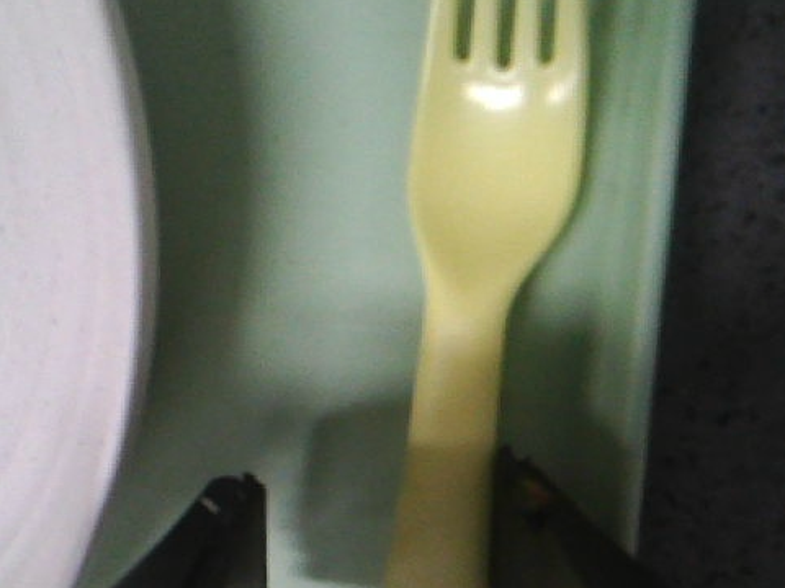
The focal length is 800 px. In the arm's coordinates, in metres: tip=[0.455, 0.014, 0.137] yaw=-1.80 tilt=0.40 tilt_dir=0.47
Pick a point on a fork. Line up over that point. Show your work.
Fork: pixel (501, 120)
Spot straight below the gripper: (388, 522)
Offset right in the image: about 0.017 m
Offset up in the image: about 0.059 m
Image right, in the arm's axes = (cos(yaw), sin(yaw)) = (cos(-1.80), sin(-1.80)) = (-0.227, -0.974)
Image up, in the arm's axes = (-sin(yaw), cos(yaw)) = (0.974, -0.227)
Move = offset right * image right + offset up * image up = 0.017 * (-0.227, -0.974) + 0.059 * (0.974, -0.227) = (0.054, -0.030) m
Goal = tip + move = (0.455, 0.014) + (0.054, -0.030) = (0.509, -0.016) m
Distance to move = sqrt(0.054^2 + (-0.030)^2) = 0.062 m
Lined up before moving (within 0.02 m)? 0.062 >= 0.02, so no
